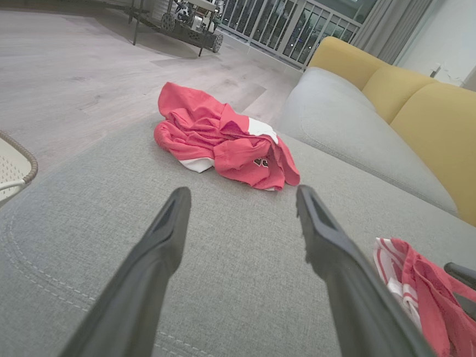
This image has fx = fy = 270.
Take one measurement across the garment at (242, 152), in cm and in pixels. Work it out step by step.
Actual size ≈ 21.8 cm
Edges: (160, 112), (299, 181)
Apparent size = √((299 − 160)² + (181 − 112)²) = 155 px
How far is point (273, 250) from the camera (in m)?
0.267
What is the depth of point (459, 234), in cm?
45.6
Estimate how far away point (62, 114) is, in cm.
94.3
